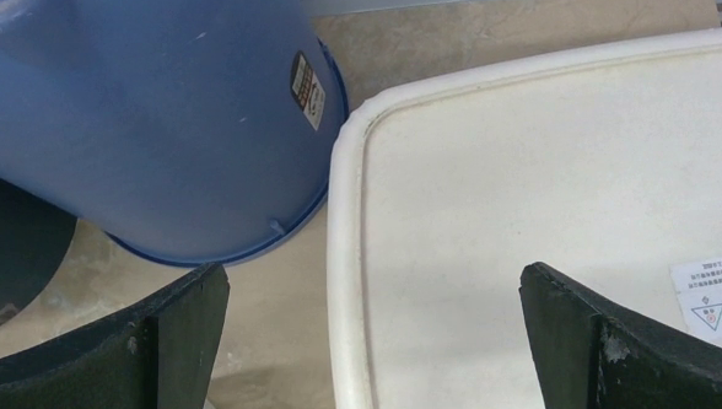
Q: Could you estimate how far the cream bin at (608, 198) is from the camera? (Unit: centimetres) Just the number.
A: 21.8
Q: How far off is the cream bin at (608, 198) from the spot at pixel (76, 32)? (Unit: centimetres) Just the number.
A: 21.8
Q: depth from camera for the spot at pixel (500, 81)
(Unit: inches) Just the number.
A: 9.4
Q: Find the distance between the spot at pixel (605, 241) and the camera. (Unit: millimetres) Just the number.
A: 214
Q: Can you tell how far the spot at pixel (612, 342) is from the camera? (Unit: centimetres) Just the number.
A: 9.1
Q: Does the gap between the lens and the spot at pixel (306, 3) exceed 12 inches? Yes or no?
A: Yes
